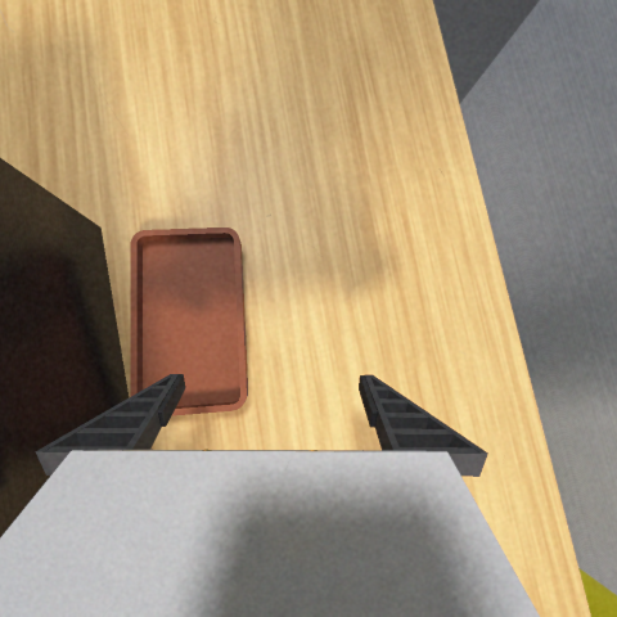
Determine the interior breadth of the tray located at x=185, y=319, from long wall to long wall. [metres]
0.06 m.

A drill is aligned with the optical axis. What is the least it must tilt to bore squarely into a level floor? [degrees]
10 degrees.

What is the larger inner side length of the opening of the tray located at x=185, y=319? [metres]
0.11 m.

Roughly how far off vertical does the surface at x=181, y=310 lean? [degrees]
90 degrees.

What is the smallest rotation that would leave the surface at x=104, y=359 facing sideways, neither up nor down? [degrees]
0 degrees.

